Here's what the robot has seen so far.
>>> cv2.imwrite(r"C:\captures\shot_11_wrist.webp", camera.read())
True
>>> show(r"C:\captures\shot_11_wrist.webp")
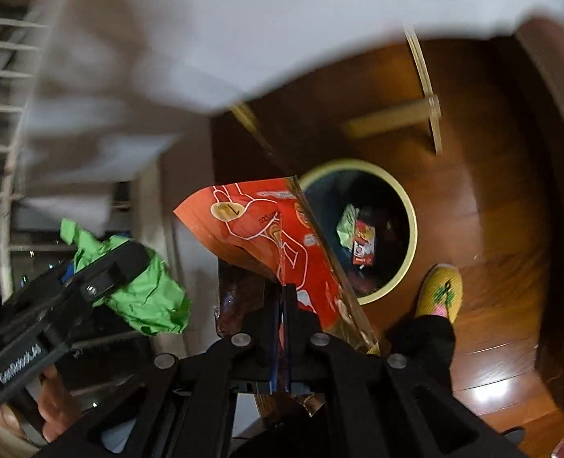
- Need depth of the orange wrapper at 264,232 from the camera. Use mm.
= 148
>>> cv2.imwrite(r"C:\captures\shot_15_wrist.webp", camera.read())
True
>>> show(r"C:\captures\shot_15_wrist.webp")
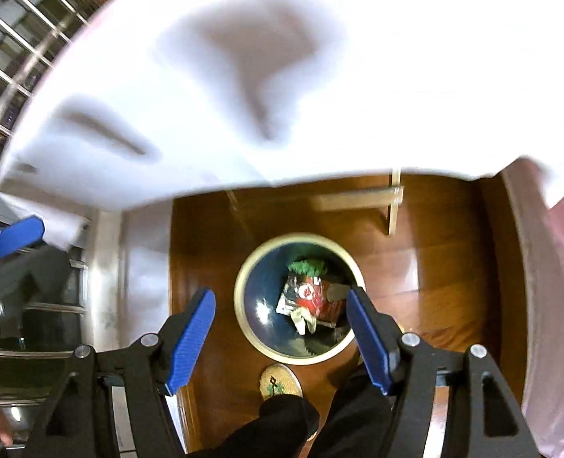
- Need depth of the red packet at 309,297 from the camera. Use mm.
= 545
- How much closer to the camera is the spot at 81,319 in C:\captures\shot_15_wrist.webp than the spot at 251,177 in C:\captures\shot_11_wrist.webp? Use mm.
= 338
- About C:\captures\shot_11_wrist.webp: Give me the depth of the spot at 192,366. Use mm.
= 72
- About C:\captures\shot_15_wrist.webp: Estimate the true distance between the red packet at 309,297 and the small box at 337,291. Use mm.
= 64
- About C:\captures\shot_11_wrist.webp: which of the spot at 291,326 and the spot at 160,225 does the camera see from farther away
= spot at 160,225
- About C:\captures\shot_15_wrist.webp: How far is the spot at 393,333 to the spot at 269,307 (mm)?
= 478
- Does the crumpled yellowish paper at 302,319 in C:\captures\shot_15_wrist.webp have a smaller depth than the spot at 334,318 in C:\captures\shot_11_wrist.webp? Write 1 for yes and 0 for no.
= 0
